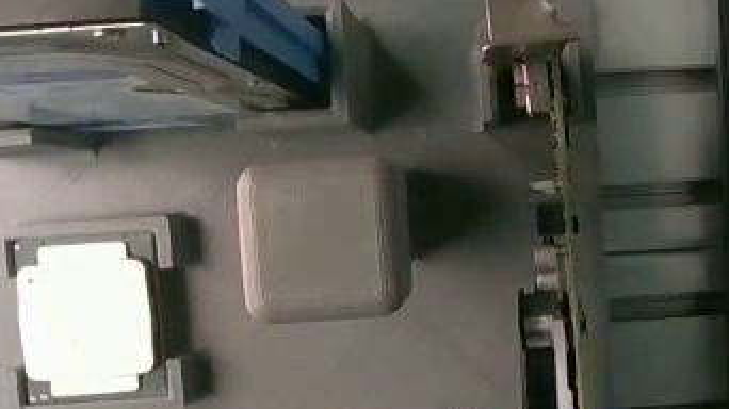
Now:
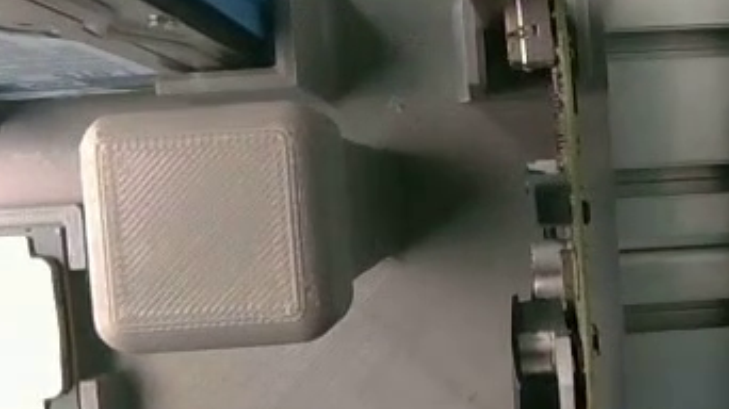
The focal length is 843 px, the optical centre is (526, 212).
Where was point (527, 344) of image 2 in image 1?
[531, 325]
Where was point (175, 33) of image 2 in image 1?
[263, 88]
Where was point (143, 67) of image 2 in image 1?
[228, 108]
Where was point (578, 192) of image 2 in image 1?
[569, 209]
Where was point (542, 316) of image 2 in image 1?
[543, 304]
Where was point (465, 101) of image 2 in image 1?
[480, 131]
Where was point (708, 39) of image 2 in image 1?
[679, 77]
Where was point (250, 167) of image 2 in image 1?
[350, 201]
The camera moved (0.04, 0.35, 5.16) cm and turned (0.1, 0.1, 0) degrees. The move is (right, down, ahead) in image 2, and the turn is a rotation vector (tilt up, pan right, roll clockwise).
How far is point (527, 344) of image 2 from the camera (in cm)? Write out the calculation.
Same point in image 1: (531, 325)
Lens distortion: small
With the camera's turn undone = (531, 325) rotated by (-0.1, -0.1, 0) degrees = (530, 326)
Shift in y = 326 - 344 = -18 px
Pixels from centre = 326 - 212 = 114 px
Depth = (focal length · move down - pixels from centre · move ahead) / shift = (843 · 0.35 - 114 · 5.16) / (-18) = (295.05 - 588.24) / (-18) = -293.19 / (-18) = 16.3 cm
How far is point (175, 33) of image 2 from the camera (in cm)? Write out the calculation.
Same point in image 1: (263, 88)
Lens distortion: small
With the camera's turn undone = (263, 88) rotated by (-0.1, -0.1, 0) degrees = (261, 89)
Shift in x = 261 - 175 = 86 px
Pixels from centre = 261 - 526 = -265 px
Depth = (focal length · move right - pixels from centre · move ahead) / shift = (843 · 0.04 - (-265) · 5.16) / 86 = (33.72 - (-1367.4)) / 86 = 1401.12 / 86 = 16.3 cm
